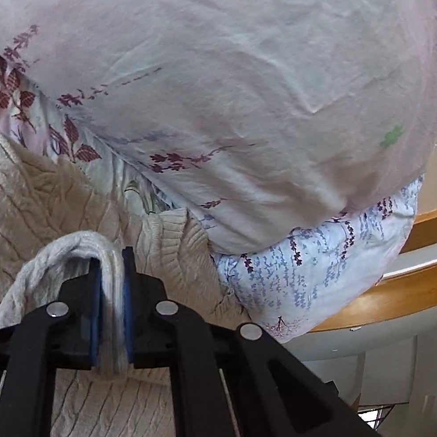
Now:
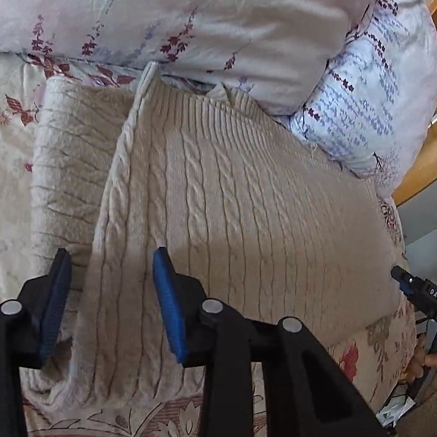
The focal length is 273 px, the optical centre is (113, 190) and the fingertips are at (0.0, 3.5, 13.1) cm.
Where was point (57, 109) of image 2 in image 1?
out of view
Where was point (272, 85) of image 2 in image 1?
[232, 235]
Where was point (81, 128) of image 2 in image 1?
out of view
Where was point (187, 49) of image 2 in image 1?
[179, 172]
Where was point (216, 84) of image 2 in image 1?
[180, 207]
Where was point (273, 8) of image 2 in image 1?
[302, 190]
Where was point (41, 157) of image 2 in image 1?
out of view
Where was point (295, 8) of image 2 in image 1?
[319, 198]
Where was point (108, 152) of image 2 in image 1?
[11, 278]
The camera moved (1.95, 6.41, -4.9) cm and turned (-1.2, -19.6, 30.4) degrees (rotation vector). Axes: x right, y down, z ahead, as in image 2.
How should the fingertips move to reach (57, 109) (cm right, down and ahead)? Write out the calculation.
In image 1: out of view, so can't triangulate
Depth: about 15.1 cm
Right of the camera: about -3.2 cm
Down from the camera: about -4.7 cm
Offset = (right, down, depth) - fingertips = (-3.2, -4.7, 15.1) - (0.0, 3.5, 13.1) = (-3.2, -8.2, 2.0) cm
Between the fingers? no
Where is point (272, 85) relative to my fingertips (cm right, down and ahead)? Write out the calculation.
In image 1: (232, 235)
Lens distortion: too large to triangulate
Depth: about 22.7 cm
Right of the camera: about 16.1 cm
Down from the camera: about -10.6 cm
Offset = (right, down, depth) - fingertips = (16.1, -10.6, 22.7) - (0.0, 3.5, 13.1) = (16.1, -14.1, 9.6) cm
Between the fingers? no
